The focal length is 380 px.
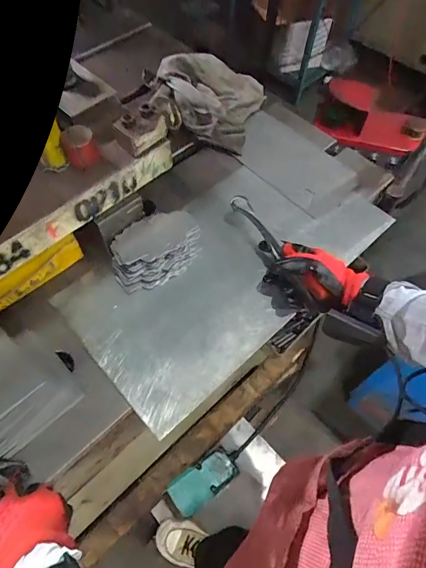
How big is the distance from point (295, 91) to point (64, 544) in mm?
2643

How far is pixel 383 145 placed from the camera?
3.642ft

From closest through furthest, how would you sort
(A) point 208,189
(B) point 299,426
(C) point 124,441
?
(C) point 124,441 < (A) point 208,189 < (B) point 299,426

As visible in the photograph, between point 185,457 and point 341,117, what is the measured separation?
1084 millimetres

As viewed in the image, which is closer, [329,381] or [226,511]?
[226,511]

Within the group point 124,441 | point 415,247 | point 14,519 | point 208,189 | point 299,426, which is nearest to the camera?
point 14,519

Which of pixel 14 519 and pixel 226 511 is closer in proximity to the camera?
pixel 14 519

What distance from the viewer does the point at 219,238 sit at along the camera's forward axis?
0.615 metres

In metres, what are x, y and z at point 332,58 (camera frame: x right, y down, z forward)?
(0.767, -1.447, 2.436)

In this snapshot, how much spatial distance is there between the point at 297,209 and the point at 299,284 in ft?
0.622

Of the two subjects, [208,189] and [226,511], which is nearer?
[208,189]

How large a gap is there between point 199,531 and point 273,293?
32.69 inches

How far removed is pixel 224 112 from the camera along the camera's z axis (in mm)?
703

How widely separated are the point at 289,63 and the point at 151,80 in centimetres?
160.4

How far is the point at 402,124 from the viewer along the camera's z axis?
107.9cm

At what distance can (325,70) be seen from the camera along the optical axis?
2.480 meters

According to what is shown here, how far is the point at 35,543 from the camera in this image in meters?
0.320

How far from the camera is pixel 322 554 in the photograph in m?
0.344

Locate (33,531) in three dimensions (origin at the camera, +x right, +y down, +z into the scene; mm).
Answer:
(-155, 214, 329)

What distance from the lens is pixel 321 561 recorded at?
339mm

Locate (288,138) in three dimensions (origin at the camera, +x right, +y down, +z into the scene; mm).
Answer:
(148, -286, 748)

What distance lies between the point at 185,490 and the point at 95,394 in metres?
0.702

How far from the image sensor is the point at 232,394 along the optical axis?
4.090ft
